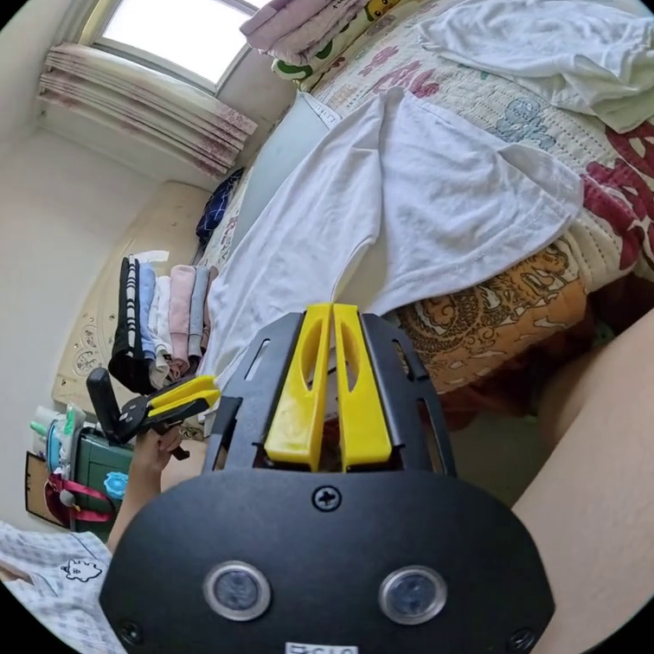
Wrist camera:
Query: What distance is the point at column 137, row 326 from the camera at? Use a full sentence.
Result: The point at column 137, row 326 has a depth from the camera of 516 mm.
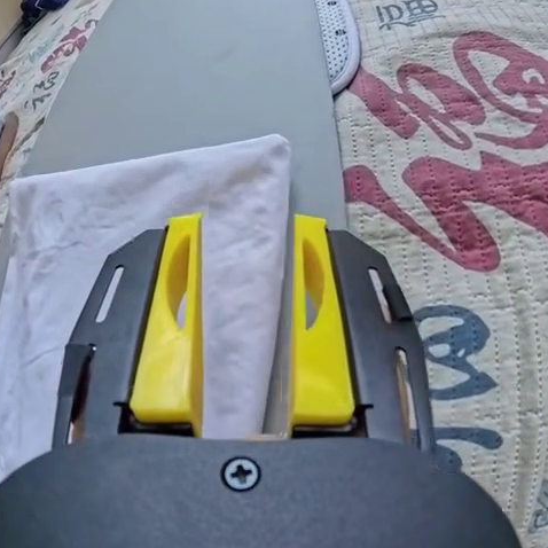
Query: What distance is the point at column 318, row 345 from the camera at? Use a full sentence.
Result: The point at column 318, row 345 has a depth from the camera of 76 mm.
